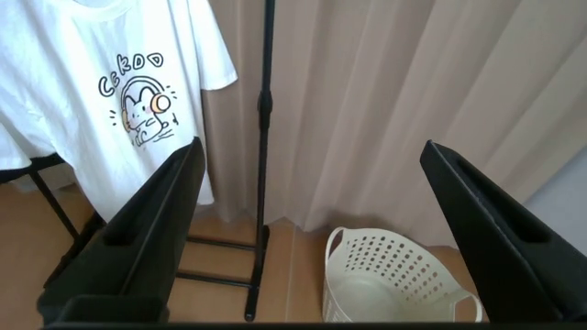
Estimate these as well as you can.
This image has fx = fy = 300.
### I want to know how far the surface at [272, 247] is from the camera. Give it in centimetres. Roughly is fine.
approx. 127 cm

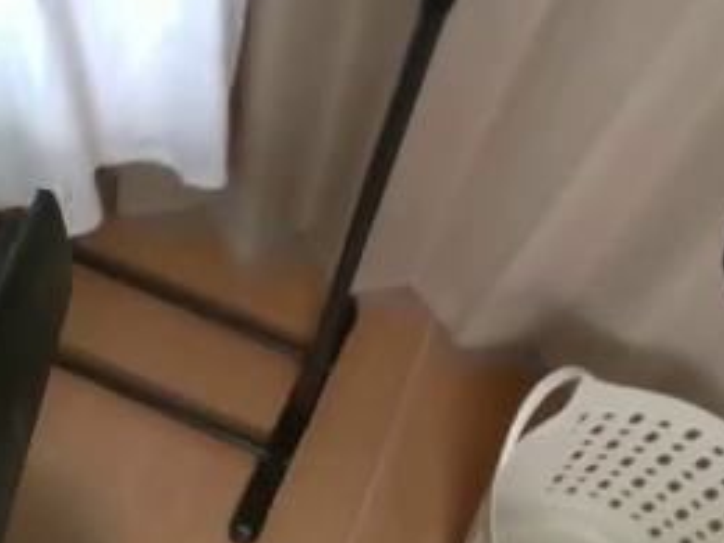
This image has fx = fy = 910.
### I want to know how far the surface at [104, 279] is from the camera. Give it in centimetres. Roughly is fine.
approx. 129 cm

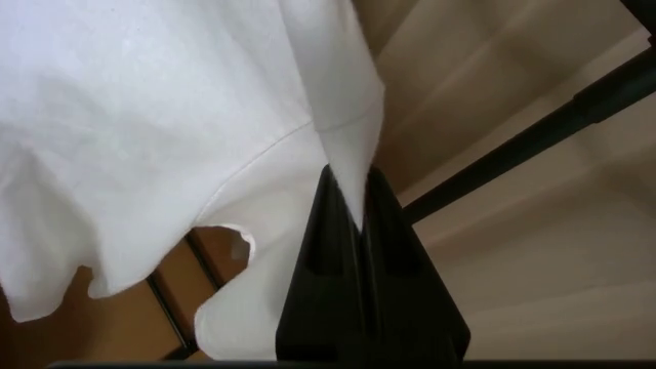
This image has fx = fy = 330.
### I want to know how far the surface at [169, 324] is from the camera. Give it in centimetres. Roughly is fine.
approx. 99 cm

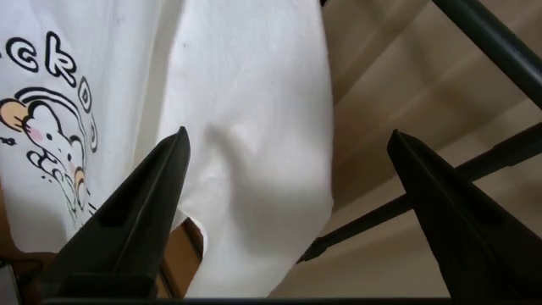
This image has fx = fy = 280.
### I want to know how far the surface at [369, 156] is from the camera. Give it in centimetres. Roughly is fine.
approx. 57 cm

